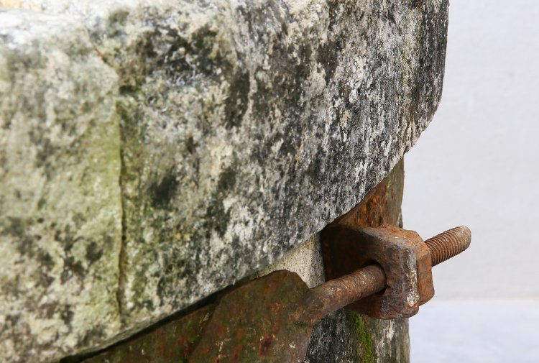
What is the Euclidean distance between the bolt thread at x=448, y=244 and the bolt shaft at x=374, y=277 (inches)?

approximately 3.3 in

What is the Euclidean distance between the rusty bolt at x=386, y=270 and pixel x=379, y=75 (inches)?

approximately 4.5 in

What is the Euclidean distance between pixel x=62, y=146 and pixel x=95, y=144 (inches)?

approximately 0.7 in

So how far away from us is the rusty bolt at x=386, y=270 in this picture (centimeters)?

approximately 69.6 cm

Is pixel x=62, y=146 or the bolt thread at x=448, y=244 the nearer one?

pixel x=62, y=146

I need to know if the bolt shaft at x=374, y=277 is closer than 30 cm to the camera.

nope

